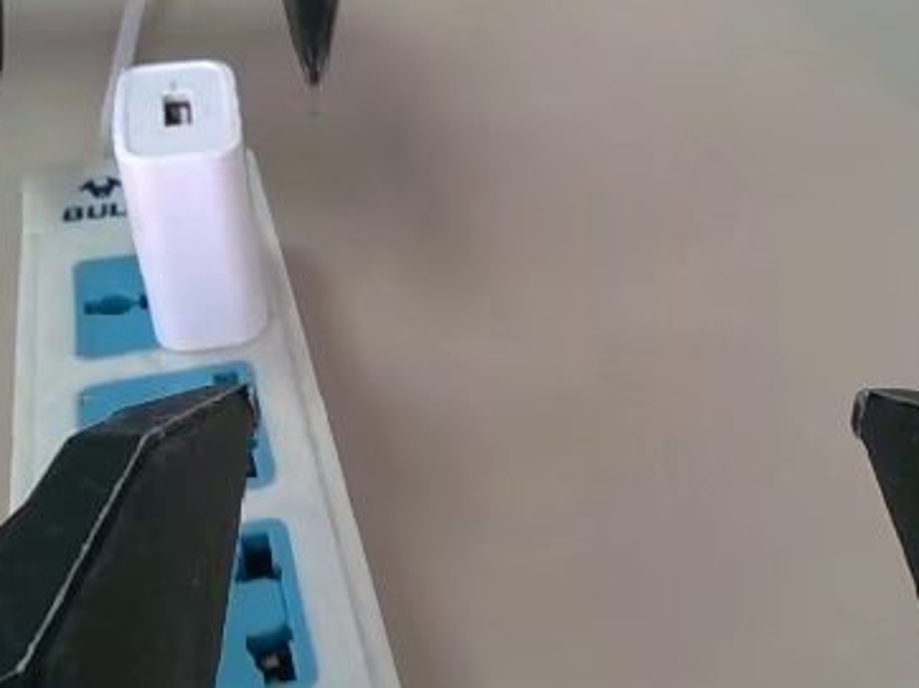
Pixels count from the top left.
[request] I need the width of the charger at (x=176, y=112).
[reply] 2.2 cm
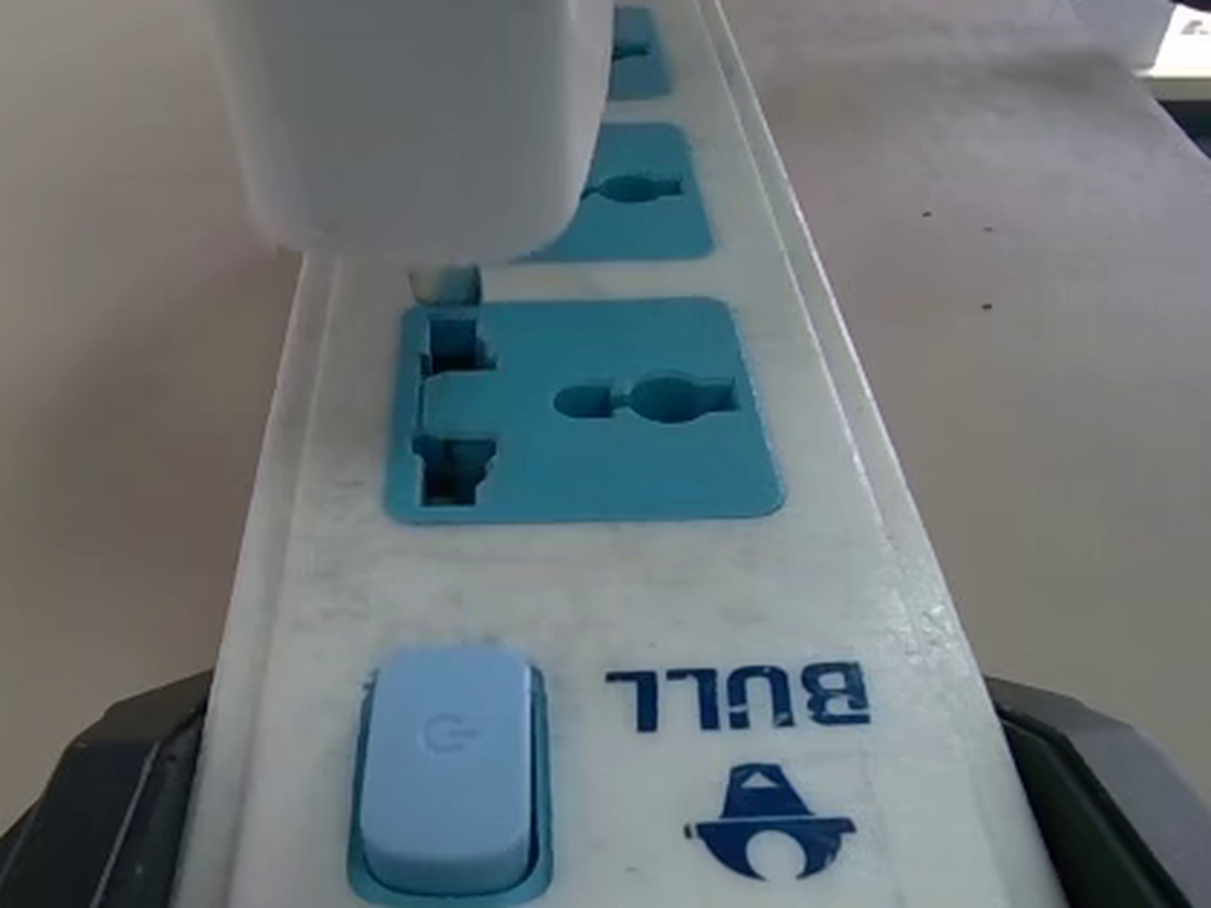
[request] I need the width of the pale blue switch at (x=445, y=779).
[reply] 1.1 cm
